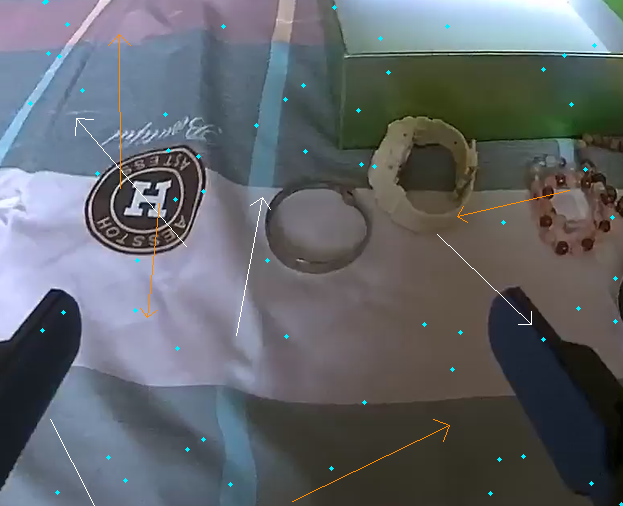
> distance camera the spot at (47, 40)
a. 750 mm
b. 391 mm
b
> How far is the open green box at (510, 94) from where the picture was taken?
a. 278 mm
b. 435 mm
a
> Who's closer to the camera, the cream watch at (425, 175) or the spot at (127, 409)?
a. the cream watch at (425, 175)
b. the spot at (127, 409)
b
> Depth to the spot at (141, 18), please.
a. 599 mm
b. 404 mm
b
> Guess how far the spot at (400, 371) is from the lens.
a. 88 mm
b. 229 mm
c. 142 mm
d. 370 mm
b
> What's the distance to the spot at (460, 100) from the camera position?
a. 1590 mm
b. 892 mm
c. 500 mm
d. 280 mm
d
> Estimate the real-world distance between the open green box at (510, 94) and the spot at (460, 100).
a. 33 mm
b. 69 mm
a
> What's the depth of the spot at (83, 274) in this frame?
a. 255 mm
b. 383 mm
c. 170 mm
a
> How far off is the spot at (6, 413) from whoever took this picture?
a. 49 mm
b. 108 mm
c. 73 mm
c
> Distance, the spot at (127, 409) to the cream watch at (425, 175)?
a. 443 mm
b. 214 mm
b
